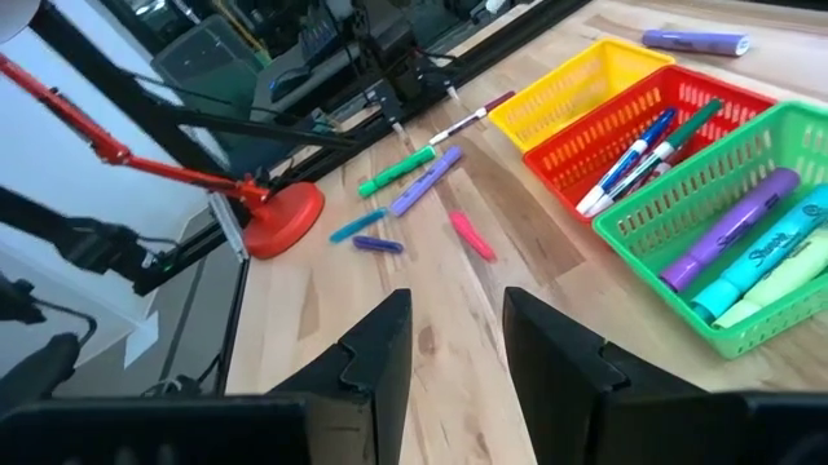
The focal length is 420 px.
The jaws are nearer to one of the green basket at column 656, row 221 and the blue marker at column 653, row 131, namely the green basket.
Seen from the wrist camera, the red basket at column 571, row 160 is offset from the fingertips by 0.129 metres right.
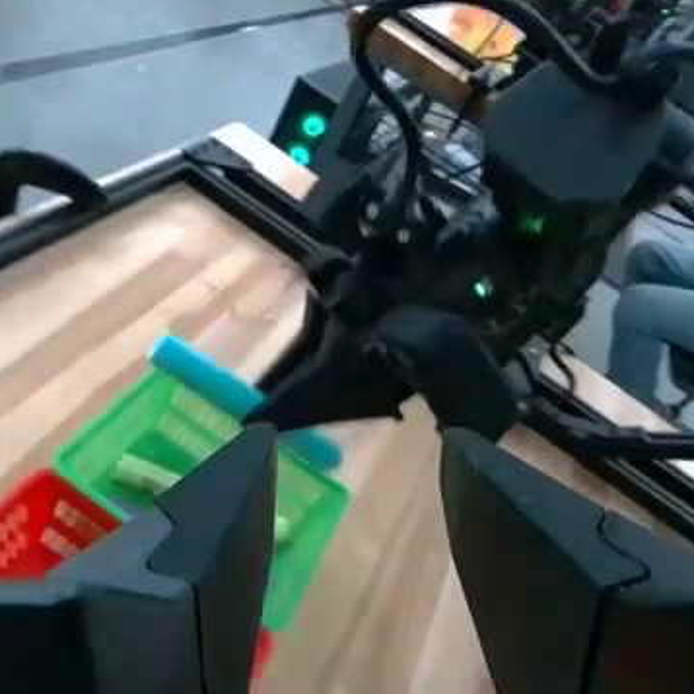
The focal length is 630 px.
The jaws are nearer to one of the green basket at column 160, row 424 and the red basket at column 47, row 521, namely the red basket.
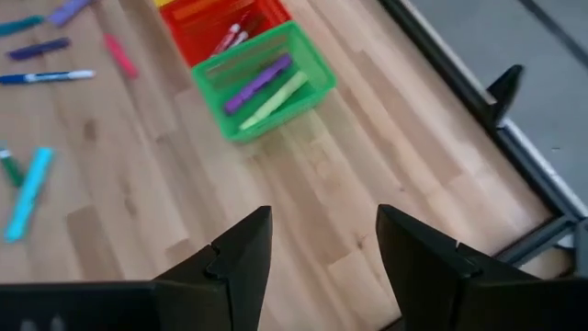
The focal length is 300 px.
The jaws are nearer to one of the purple marker at column 282, row 62 and the teal marker at column 15, row 231, namely the purple marker.
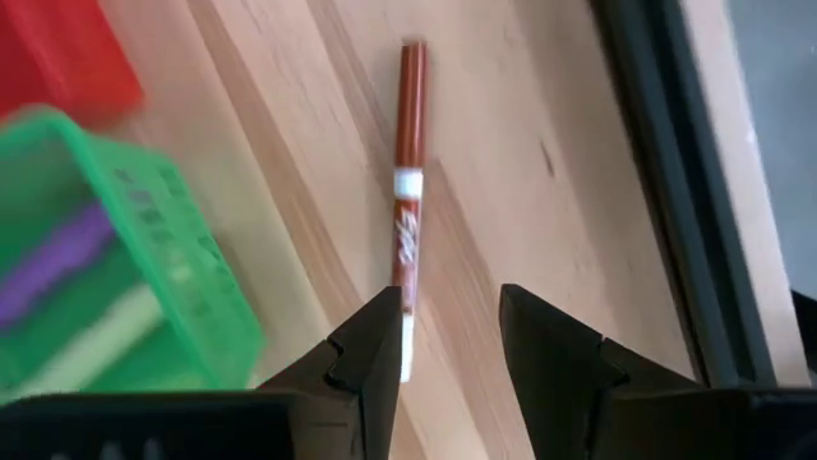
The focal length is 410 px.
The jaws are nearer to one of the red basket at column 67, row 70 and the green basket at column 118, row 170, namely the green basket.
